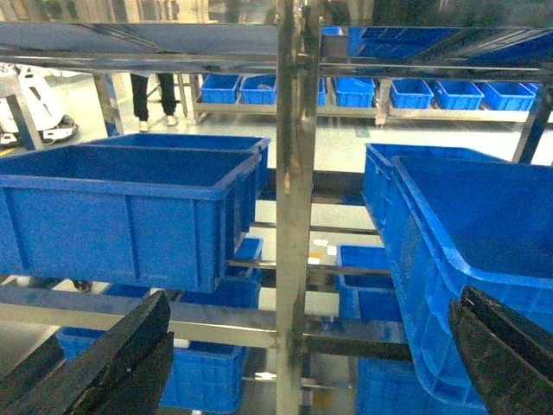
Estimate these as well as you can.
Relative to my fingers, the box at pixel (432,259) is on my right.
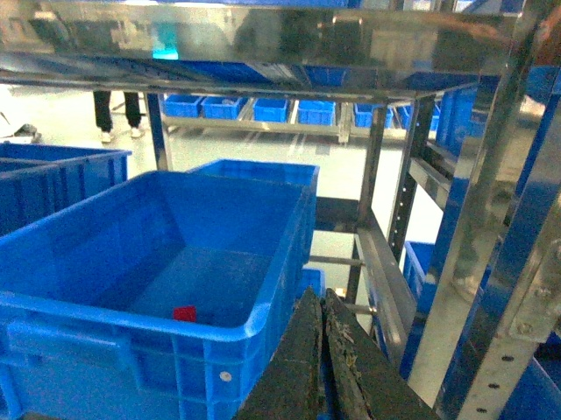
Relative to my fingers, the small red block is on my left.
